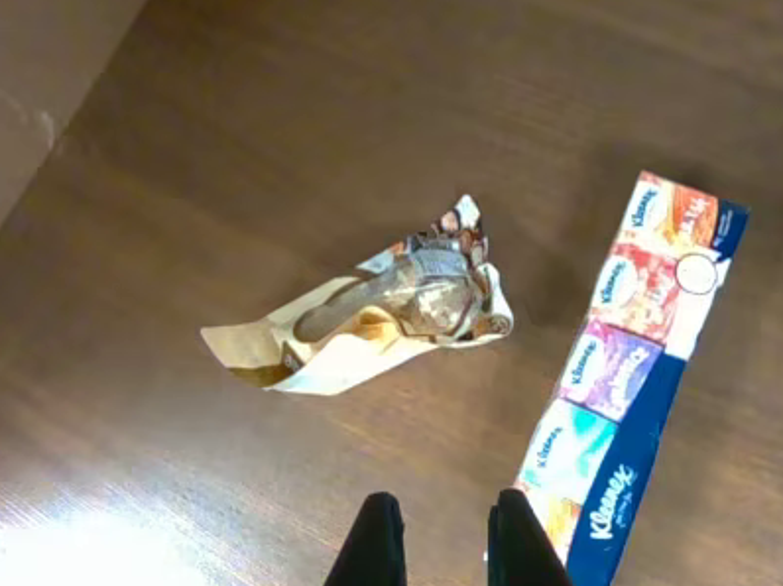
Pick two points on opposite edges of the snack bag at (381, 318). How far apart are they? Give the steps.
Actual size ≈ 17.9 cm
Opposite edges: (253, 383), (488, 264)
Apparent size = sqrt((488 - 253)^2 + (383 - 264)^2) = 263 px
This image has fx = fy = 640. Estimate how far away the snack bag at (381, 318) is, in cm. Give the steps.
Distance from the camera = focal length * actual size / apparent size = 640 * 17.9 / 263 = 43.6 cm
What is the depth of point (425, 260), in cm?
44.2
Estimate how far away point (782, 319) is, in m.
0.444
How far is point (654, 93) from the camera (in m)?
0.497
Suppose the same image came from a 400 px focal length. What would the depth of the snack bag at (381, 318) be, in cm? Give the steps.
Distance from the camera = focal length * actual size / apparent size = 400 * 17.9 / 263 = 27.2 cm
